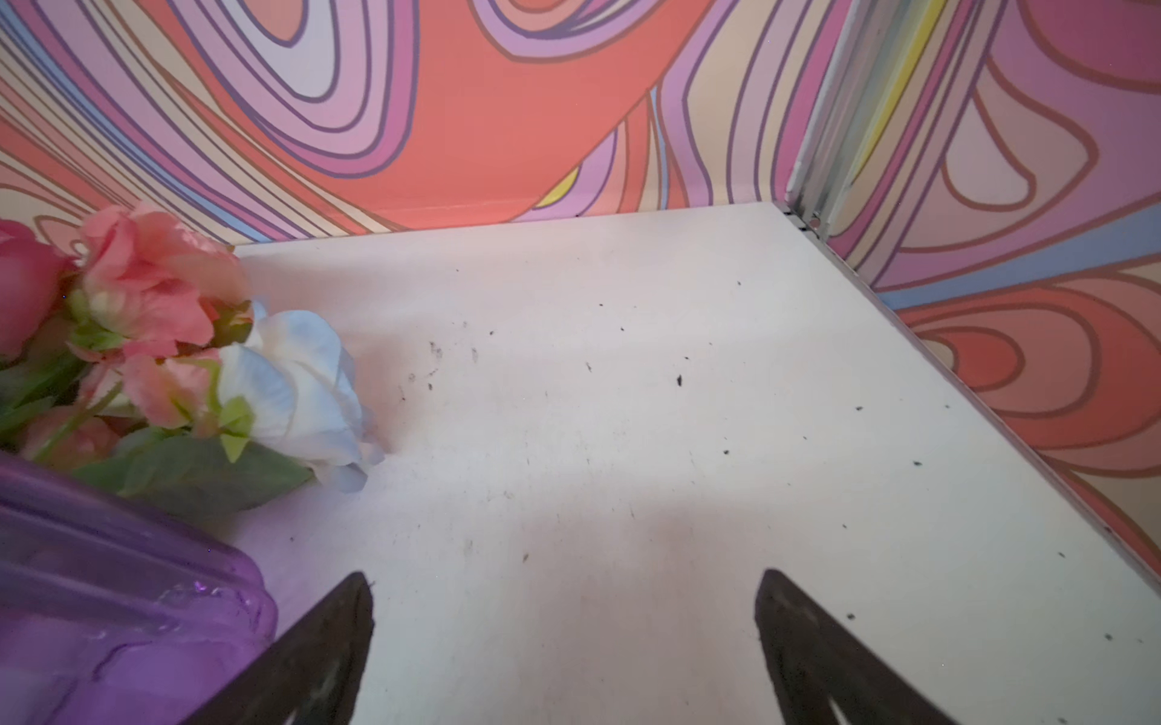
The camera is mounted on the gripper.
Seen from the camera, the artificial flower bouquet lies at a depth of 6.9 inches.
